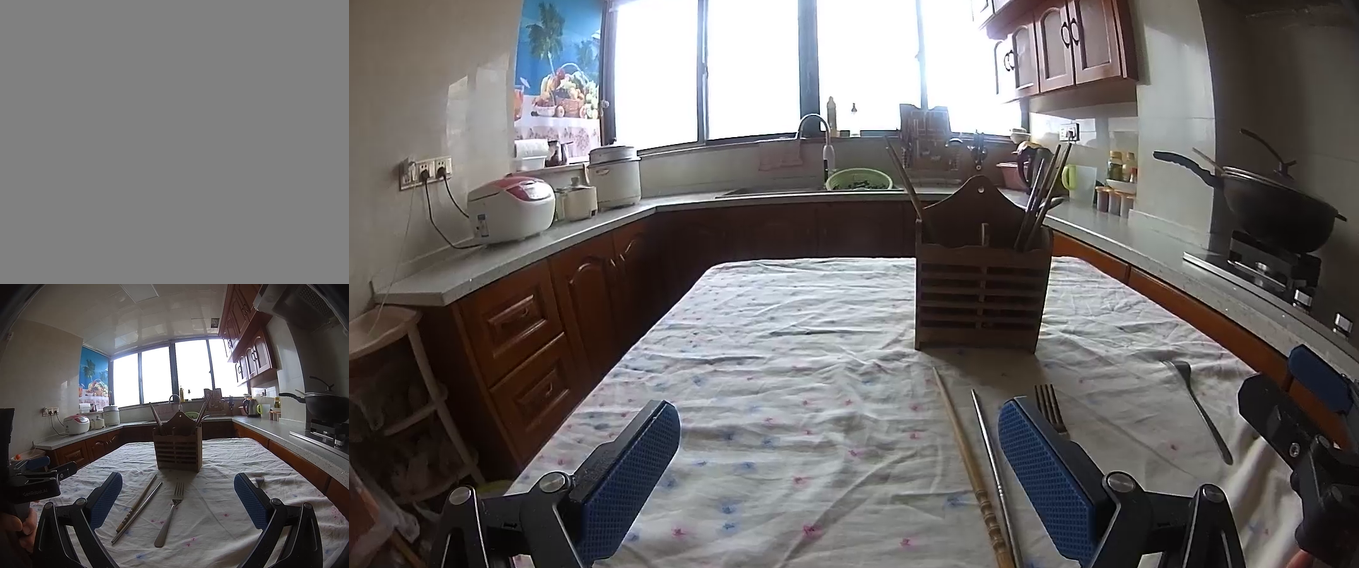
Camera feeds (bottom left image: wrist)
The slatted wooden utensil holder near x=178, y=450 is how far from the camera (centimetres)? A rough figure will do. Tell me briefly.

Roughly 41 centimeters from the viewpoint.

The wooden chopstick near x=137, y=502 is how far from the camera (centimetres)? A rough figure will do. Tell me briefly.

Roughly 26 centimeters from the viewpoint.

The steel fork near x=171, y=513 is how far from the camera (centimetres)? A rough figure will do. Tell me briefly.

Roughly 23 centimeters from the viewpoint.

Pixel x=232, y=449 is how far from the camera (centimetres)? A rough figure will do. Tell me briefly.

Roughly 56 centimeters from the viewpoint.

Pixel x=84, y=490 is how far from the camera (centimetres)? A rough figure will do. Tell me briefly.

Roughly 29 centimeters from the viewpoint.

Pixel x=115, y=388 is how far from the camera (centimetres)? A rough figure will do. Tell me briefly.

Roughly 250 centimeters from the viewpoint.

Looking at this photo, what's the depth of pixel x=126, y=412 (centimetres)? A rough figure will do. Tell me briefly.

237 centimeters.

Please tell me whether pixel x=207, y=547 or pixel x=211, y=341 is farther from the camera. Answer in a sentence.

Pixel x=211, y=341 is more distant.

